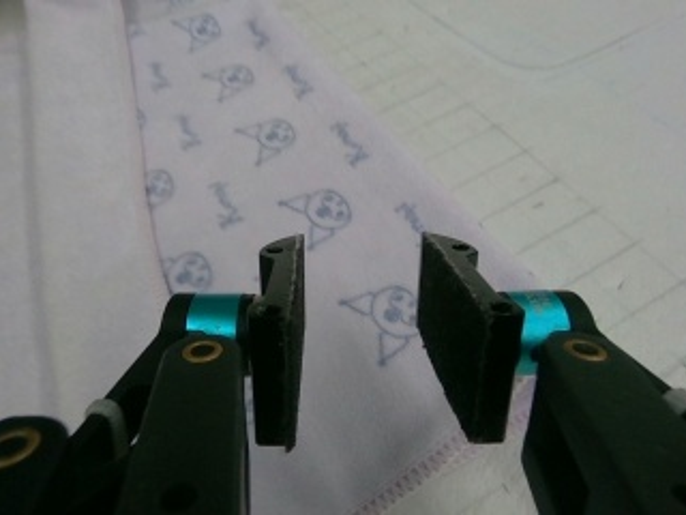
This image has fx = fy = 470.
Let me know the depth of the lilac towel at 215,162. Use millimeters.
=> 215 mm
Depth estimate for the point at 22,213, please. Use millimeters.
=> 207 mm
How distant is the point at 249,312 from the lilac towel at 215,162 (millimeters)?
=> 155 mm
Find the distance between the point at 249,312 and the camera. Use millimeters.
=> 77 mm
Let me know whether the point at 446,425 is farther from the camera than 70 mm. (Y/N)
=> Y
